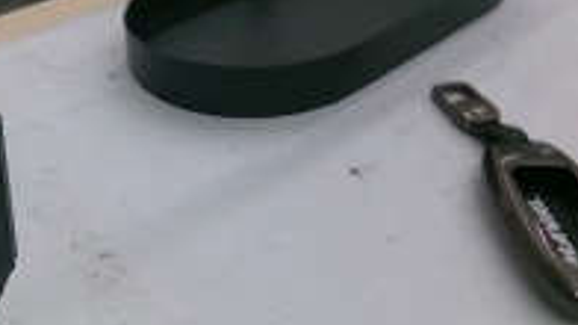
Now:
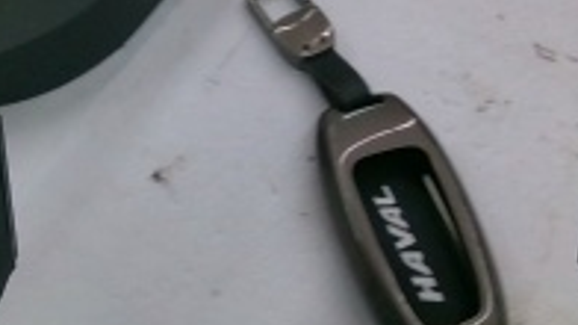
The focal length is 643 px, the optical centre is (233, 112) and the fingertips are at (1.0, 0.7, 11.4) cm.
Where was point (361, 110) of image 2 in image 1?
[521, 144]
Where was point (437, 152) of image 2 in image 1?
out of view
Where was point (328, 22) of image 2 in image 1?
[495, 107]
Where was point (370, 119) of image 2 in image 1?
[529, 148]
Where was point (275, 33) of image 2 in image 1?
[453, 107]
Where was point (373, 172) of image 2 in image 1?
[527, 185]
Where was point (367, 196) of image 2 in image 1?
[522, 194]
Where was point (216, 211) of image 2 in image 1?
[397, 197]
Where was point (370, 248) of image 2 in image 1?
[524, 221]
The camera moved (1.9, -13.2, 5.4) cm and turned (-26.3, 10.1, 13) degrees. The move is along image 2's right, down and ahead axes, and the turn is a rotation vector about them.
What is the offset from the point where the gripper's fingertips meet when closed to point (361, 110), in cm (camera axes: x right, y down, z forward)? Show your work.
Match in image 1: (521, 144)
Lens distortion: small
Corrected for the turn = (521, 144) rotated by (26.3, -10.1, -13) degrees = (381, -216)
Shift in y = -216 - 110 = -326 px
Pixels from centre = -216 - 112 = -328 px
Depth = (focal length · move down - pixels from centre · move ahead) / shift = (643 · (-13.2) - (-328) · 5.4) / (-326) = (-8487.6 - (-1771.2)) / (-326) = -6716.4 / (-326) = 20.6 cm
Right of the camera = (x - centre x) · depth / focal length = (361 - 233) · 20.6 / 643 = 4.1 cm
Down from the camera = (y - centre y) · depth / focal length = (110 - 112) · 20.6 / 643 = -0.1 cm
From the fingertips = (right, down, depth) - fingertips = (4.1, -0.1, 20.6) - (1.0, 0.7, 11.4) = (3.1, -0.8, 9.2) cm
Between the fingers? no
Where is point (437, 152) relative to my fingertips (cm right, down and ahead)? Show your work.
Match in image 1: out of view, so can't triangulate
Estimated depth ≈ 19.6 cm
Right of the camera = (x - centre x) · depth / focal length = (437 - 233) · 19.6 / 643 = 6.2 cm
Down from the camera = (y - centre y) · depth / focal length = (152 - 112) · 19.6 / 643 = 1.2 cm
From the fingertips = (right, down, depth) - fingertips = (6.2, 1.2, 19.6) - (1.0, 0.7, 11.4) = (5.2, 0.5, 8.2) cm
Between the fingers? no
